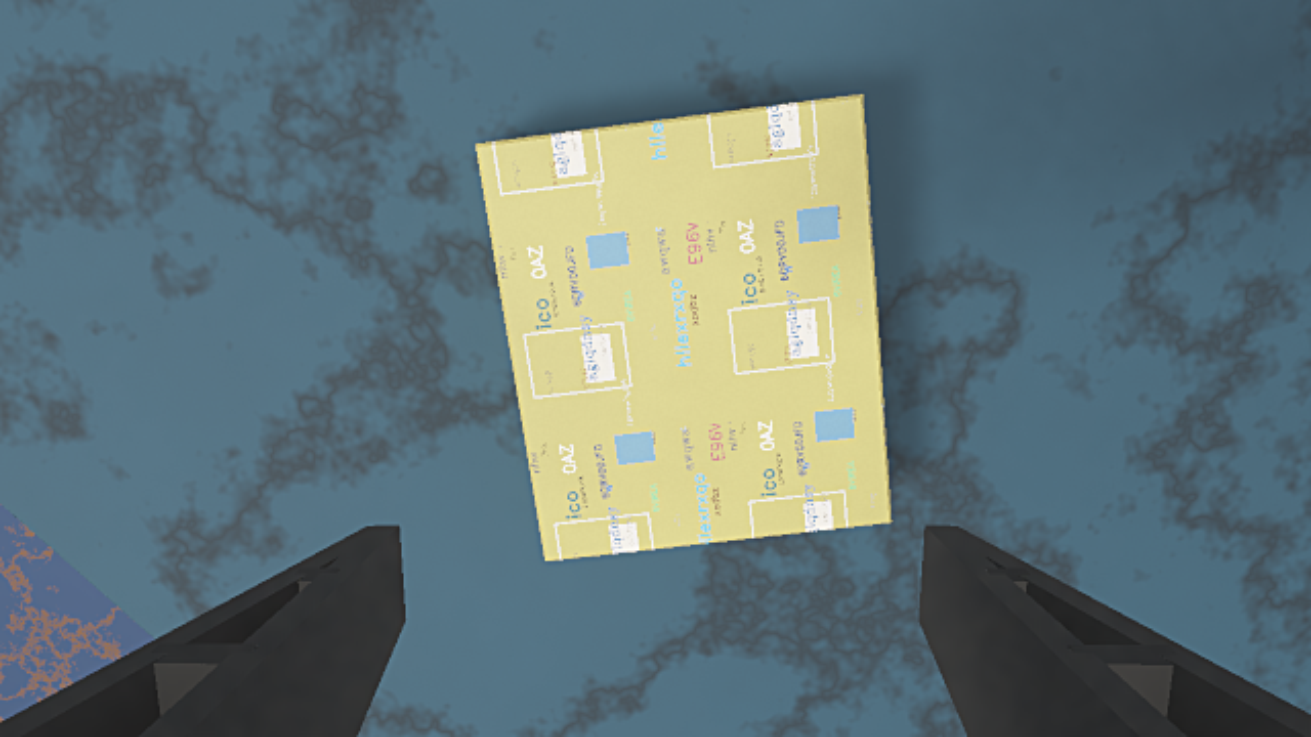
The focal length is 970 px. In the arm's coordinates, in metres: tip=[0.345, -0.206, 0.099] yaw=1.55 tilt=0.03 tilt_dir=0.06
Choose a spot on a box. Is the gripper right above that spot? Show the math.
Box: at (693, 326)
Going straight down, the gripper lands at: (660, 362)
Gap right in the picture ≈ 0.008 m
Gap up in the picture ≈ 0.010 m
Picture right, in the arm's axes = (cos(yaw), sin(yaw)) = (cos(1.55), sin(1.55)) = (0.021, 1.000)
Picture up, in the arm's axes = (-sin(yaw), cos(yaw)) = (-1.000, 0.021)
Move = gap right × picture right + gap up × picture up = 0.008 × (0.021, 1.000) + 0.010 × (-1.000, 0.021) = (-0.010, 0.008) m
Goal = tip + move = (0.345, -0.206) + (-0.010, 0.008) = (0.335, -0.198) m
Distance to move = √((-0.010)² + 0.008²) = 0.013 m
Lined up (within 0.02 m)? 0.013 < 0.02, so yes
